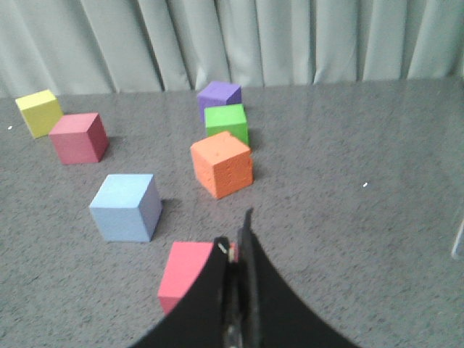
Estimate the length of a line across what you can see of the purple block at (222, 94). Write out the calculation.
Physical span ≈ 7.9 cm
Endpoints: (199, 106), (239, 86)
Span in pixels = √((239 − 199)² + (106 − 86)²) = 45 px
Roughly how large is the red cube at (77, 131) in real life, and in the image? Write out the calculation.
Physical span ≈ 8.1 cm
Endpoints: (76, 114), (80, 162)
Span in pixels = √((80 − 76)² + (162 − 114)²) = 48 px
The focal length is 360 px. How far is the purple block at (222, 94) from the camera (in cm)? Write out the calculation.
Distance = focal length × physical span ÷ span in pixels = 360 × 7.9 ÷ 45 = 63.2 cm
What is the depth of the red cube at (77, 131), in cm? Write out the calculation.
Distance = focal length × physical span ÷ span in pixels = 360 × 8.1 ÷ 48 = 60.8 cm
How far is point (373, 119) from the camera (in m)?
0.62
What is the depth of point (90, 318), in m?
0.36
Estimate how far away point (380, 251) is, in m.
0.40
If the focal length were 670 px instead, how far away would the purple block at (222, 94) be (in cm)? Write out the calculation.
Distance = focal length × physical span ÷ span in pixels = 670 × 7.9 ÷ 45 = 117.6 cm
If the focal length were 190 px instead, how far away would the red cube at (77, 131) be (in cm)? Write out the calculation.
Distance = focal length × physical span ÷ span in pixels = 190 × 8.1 ÷ 48 = 32.1 cm
